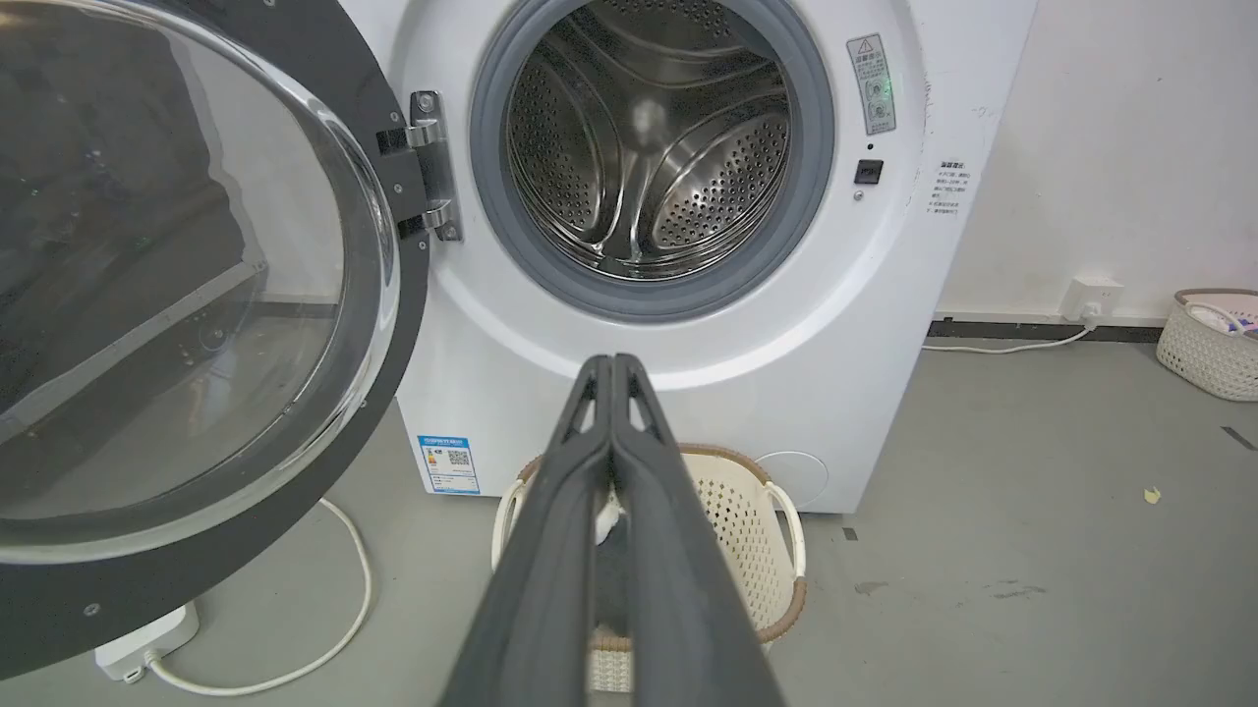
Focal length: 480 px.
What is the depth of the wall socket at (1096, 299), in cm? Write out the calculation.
Real size ≈ 10.6 cm
Edge pixels: (1063, 299), (1117, 299)
Size in the image = 1117 − 1063 = 54 px
Depth = focal length × real size / size in the image = 480 × 10.6 / 54 = 94.2 cm
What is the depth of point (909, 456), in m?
0.79
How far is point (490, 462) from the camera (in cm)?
63.7
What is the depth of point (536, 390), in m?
0.57
